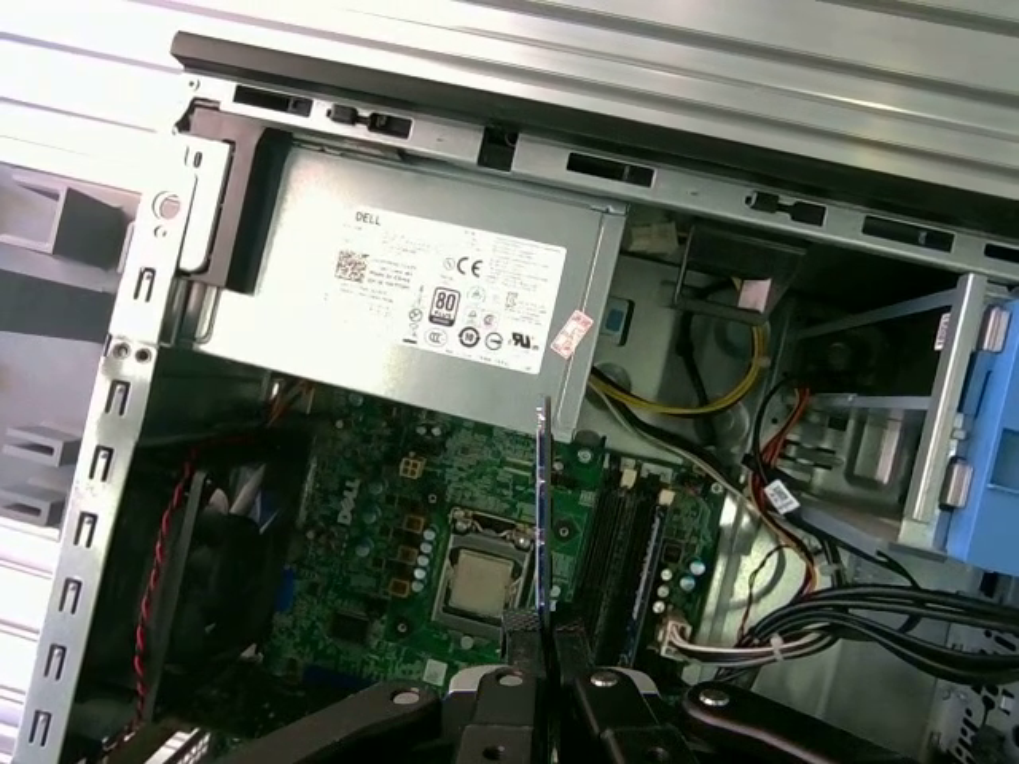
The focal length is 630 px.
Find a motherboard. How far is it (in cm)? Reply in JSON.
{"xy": [411, 549], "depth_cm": 34.8}
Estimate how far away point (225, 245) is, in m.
0.206
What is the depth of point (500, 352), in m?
0.207
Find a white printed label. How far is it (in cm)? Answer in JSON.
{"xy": [425, 285], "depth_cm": 21.0}
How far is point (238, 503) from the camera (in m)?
0.265
